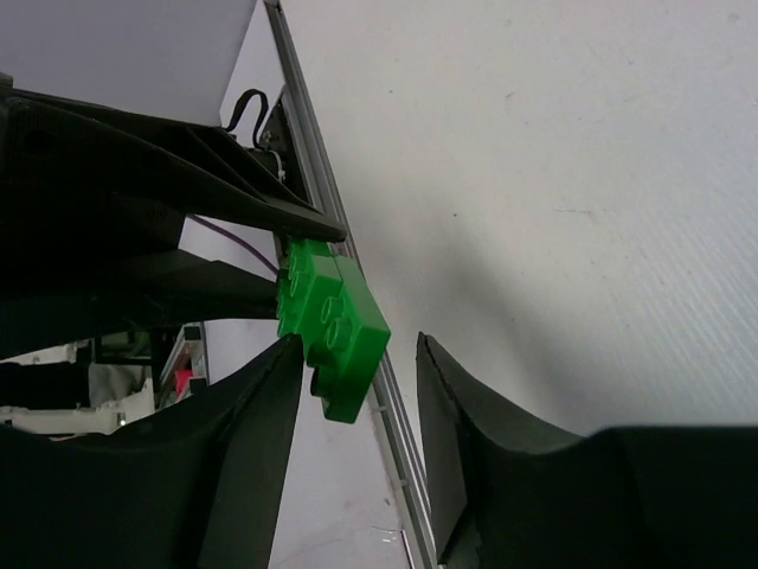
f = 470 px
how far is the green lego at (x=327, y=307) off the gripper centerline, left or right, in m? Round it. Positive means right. -0.01
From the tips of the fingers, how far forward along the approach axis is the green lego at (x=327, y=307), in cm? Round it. 1
